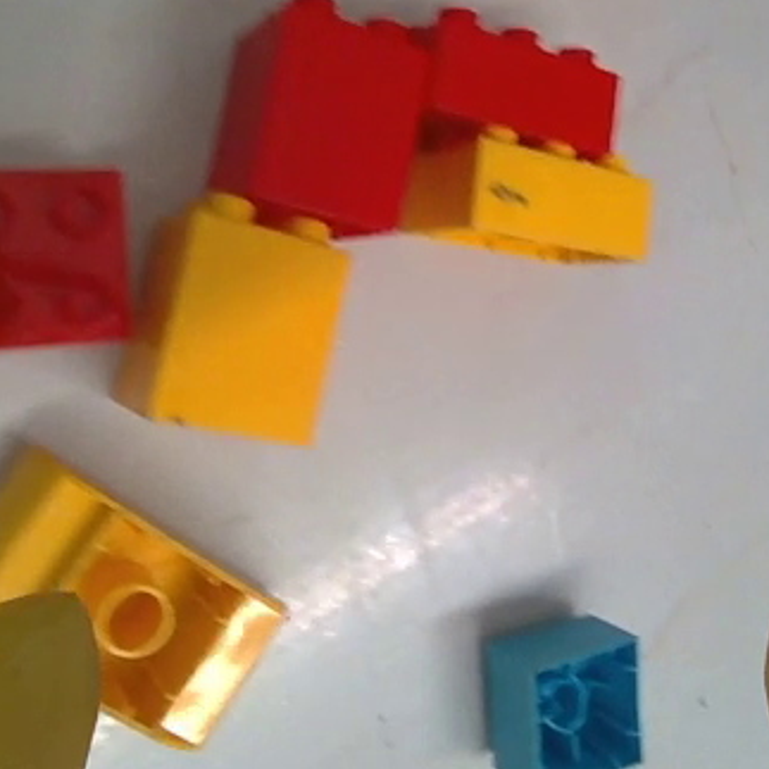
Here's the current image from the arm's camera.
Which side edge of the image does the blue lego seen at column 560, row 679 fail to be nearer to than the yellow lego seen at column 179, row 627, left or right? -> left
If the robot grabbed at the view's centre and missed the yellow lego seen at column 179, row 627, which way should the next attempt move, right or left? -> left
Sweeping the blue lego seen at column 560, row 679 away from the yellow brick seen at column 232, row 346 means moving it which way in the image, right or left? -> right
Pushing the yellow brick seen at column 232, row 346 leftward: does that bring it nearer the image centre? -> no
Trimming the image from the bottom edge upward, which of the yellow brick seen at column 232, row 346 or the yellow lego seen at column 179, row 627 stays visible longer? -> the yellow brick
If objects in the photo were listed from top to bottom, which of the yellow lego seen at column 179, row 627 or the yellow brick seen at column 232, row 346 would come earlier? -> the yellow brick
